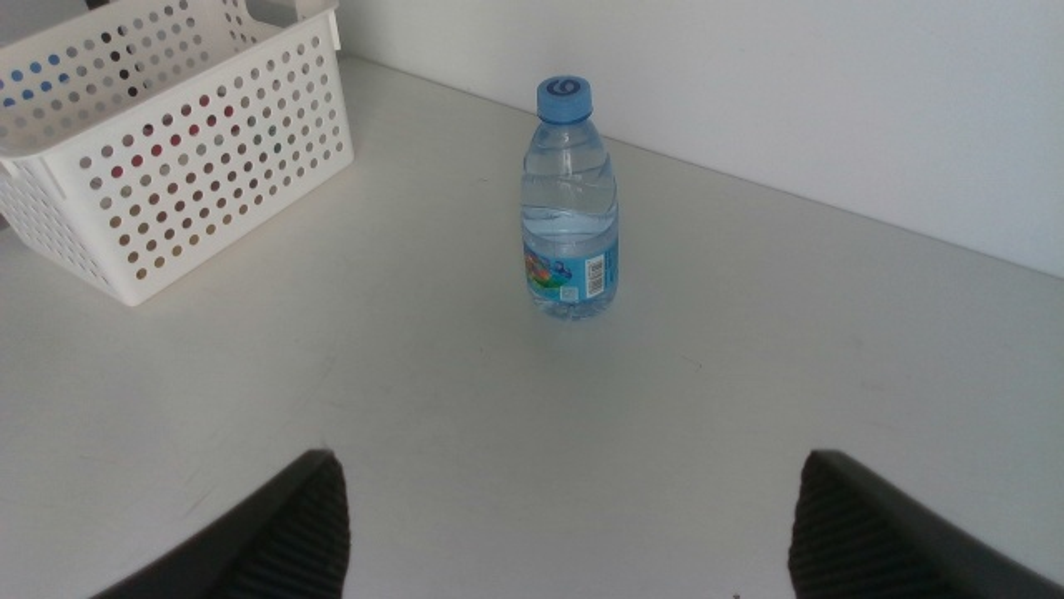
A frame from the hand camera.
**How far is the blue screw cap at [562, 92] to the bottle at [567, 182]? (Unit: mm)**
The blue screw cap at [562, 92] and the bottle at [567, 182] sit about 52 mm from each other.

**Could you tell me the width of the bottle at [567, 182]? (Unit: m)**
The bottle at [567, 182] is approximately 0.058 m in width.

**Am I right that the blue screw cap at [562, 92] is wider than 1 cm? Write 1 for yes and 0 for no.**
1

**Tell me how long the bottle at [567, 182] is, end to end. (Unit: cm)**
The estimated length of the bottle at [567, 182] is 16.0 cm.

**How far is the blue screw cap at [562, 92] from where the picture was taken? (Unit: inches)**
In this image, the depth of the blue screw cap at [562, 92] is roughly 16.9 in.

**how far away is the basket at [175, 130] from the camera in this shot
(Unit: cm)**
The basket at [175, 130] appears at a camera distance of 51.4 cm.

